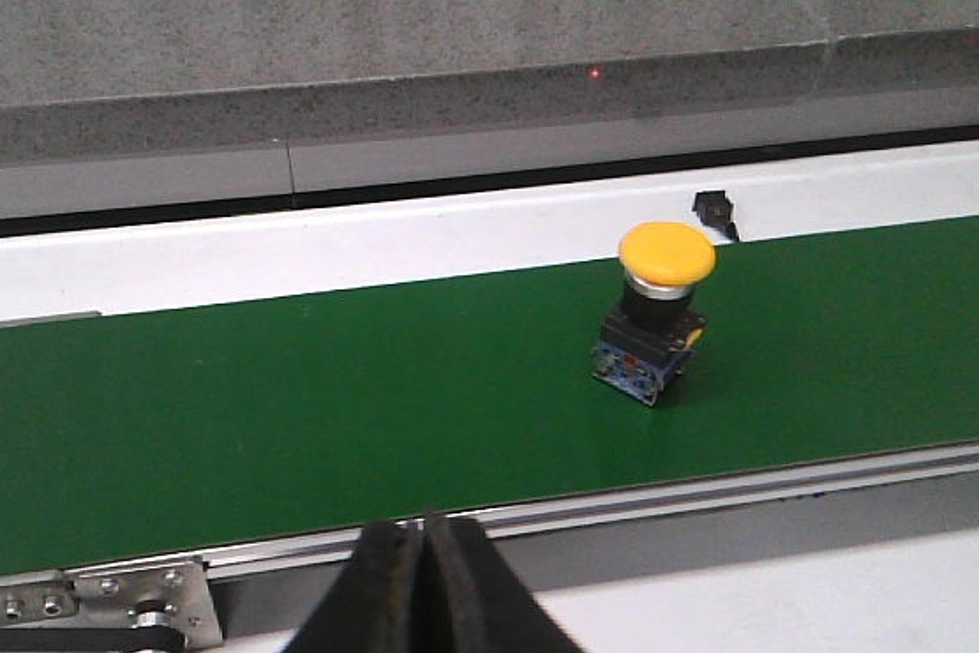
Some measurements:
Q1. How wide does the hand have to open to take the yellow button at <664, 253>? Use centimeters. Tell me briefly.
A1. roughly 3.6 centimetres

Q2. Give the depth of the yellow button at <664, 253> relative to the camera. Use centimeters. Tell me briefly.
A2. 33.7 centimetres or so.

